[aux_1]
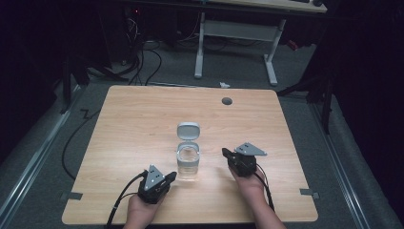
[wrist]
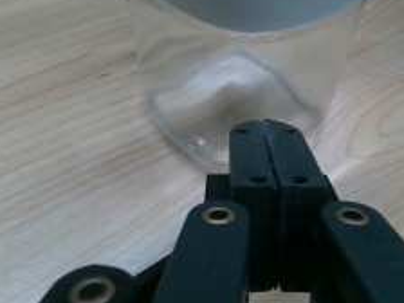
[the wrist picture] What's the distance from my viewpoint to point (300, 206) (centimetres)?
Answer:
8.2
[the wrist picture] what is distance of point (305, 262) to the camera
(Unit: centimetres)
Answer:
8.5
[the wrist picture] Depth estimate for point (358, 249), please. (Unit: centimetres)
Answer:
6.3
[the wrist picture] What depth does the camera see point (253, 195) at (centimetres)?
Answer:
8.3
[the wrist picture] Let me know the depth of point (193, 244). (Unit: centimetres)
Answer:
6.7
